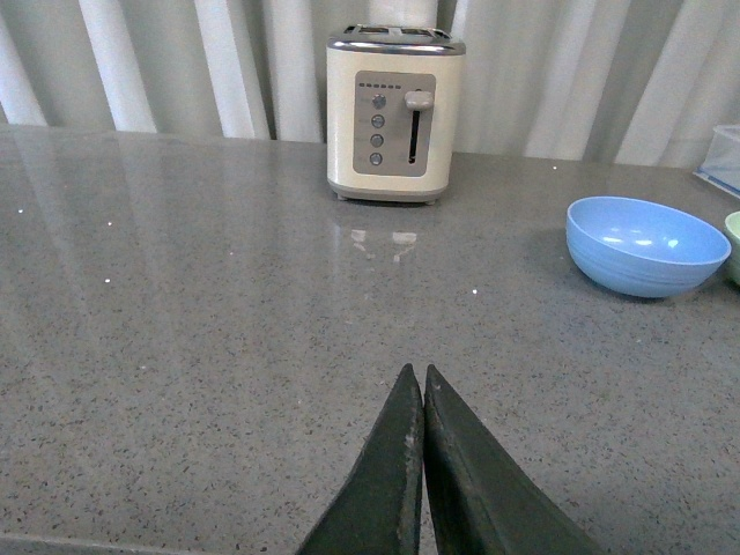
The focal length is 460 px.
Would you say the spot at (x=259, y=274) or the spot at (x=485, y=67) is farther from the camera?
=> spot at (x=485, y=67)
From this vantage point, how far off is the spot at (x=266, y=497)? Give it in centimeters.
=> 23.7
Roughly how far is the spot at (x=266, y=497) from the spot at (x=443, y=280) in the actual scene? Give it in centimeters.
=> 25.1
